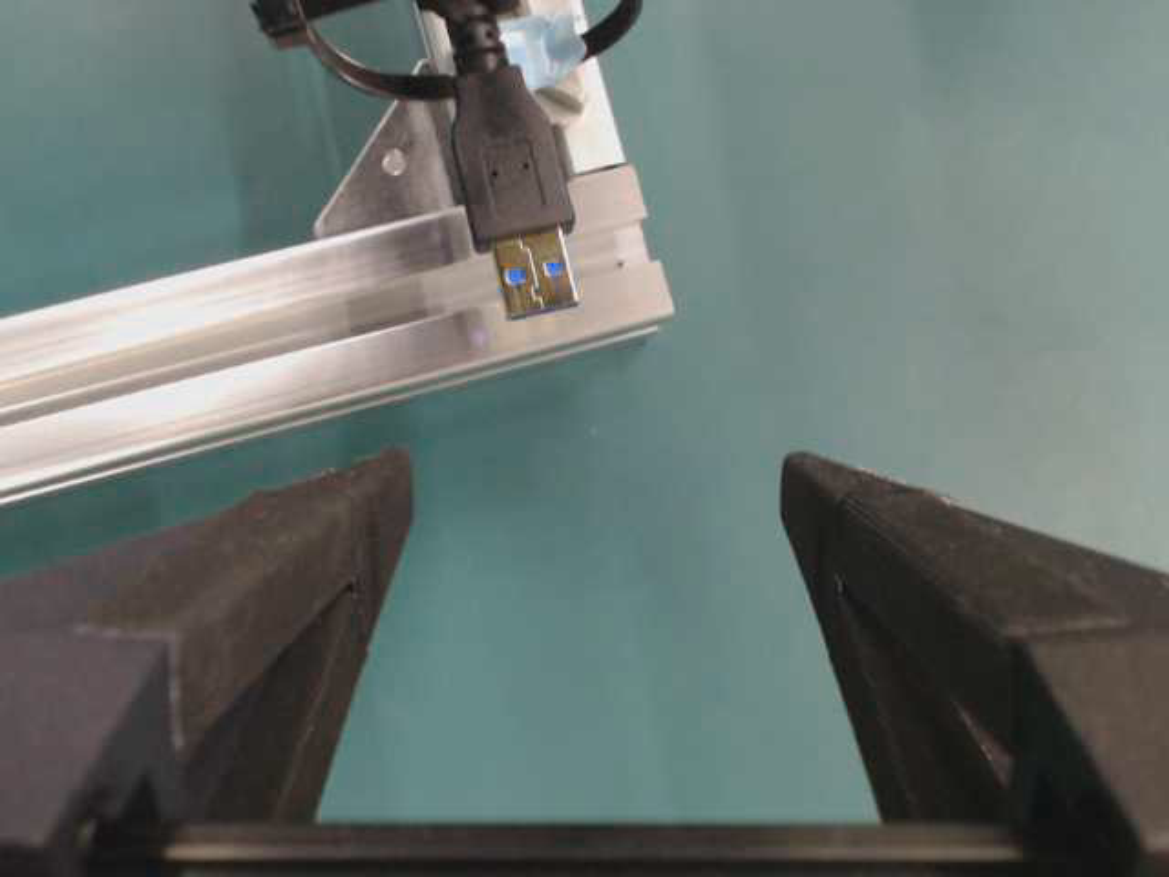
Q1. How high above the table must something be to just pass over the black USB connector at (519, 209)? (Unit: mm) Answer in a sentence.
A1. The top of the black USB connector at (519, 209) is 60 mm above the table.

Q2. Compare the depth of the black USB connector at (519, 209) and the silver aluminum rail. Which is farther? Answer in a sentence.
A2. Between the black USB connector at (519, 209) and the silver aluminum rail, the more distant from the lens is the silver aluminum rail.

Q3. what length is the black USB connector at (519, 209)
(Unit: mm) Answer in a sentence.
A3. The longest measurement of the black USB connector at (519, 209) is around 39 mm.

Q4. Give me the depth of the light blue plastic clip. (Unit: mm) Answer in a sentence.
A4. From the viewpoint of this photo, the light blue plastic clip is 207 mm away.

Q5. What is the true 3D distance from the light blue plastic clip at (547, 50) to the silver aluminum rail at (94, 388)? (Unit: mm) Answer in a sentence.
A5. The distance from the light blue plastic clip at (547, 50) to the silver aluminum rail at (94, 388) is 101 mm.

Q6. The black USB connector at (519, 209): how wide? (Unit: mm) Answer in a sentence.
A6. The black USB connector at (519, 209) has a width of 16 mm.

